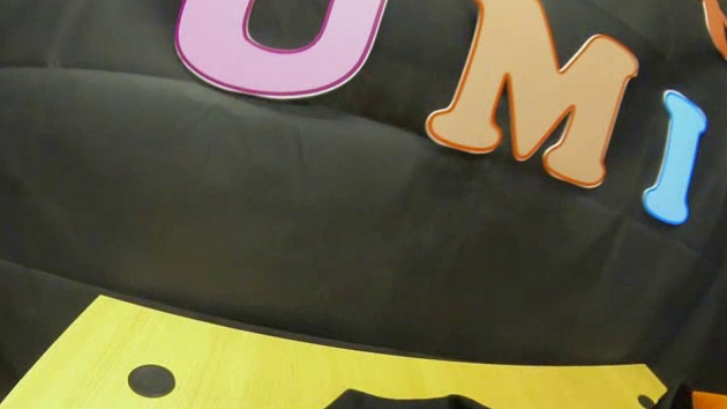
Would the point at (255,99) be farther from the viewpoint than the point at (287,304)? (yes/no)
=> no
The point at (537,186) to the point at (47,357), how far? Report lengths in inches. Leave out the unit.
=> 26.5
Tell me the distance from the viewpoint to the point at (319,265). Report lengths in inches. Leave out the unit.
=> 18.8
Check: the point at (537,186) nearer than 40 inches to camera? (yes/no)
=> yes
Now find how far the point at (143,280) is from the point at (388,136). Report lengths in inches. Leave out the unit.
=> 15.8
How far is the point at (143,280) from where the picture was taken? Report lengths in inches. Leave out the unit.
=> 17.2
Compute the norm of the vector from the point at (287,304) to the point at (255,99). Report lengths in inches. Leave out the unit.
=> 12.3
